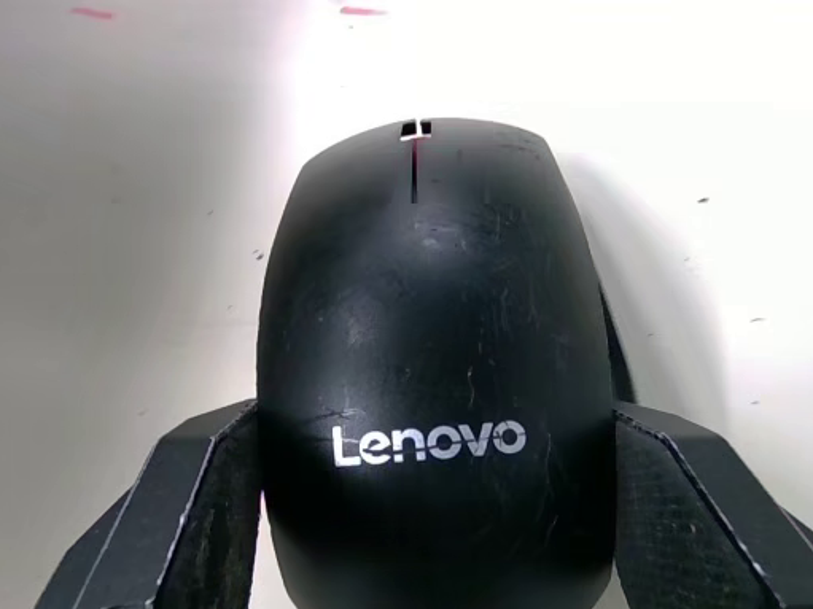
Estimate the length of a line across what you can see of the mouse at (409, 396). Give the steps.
Real size ≈ 5.3 cm
Edge pixels: (259, 404), (610, 386)
Apparent size = √((610 − 259)² + (404 − 386)²) = 351 px
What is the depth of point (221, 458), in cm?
7.6
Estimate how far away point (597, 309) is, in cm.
10.1
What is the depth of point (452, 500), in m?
0.08
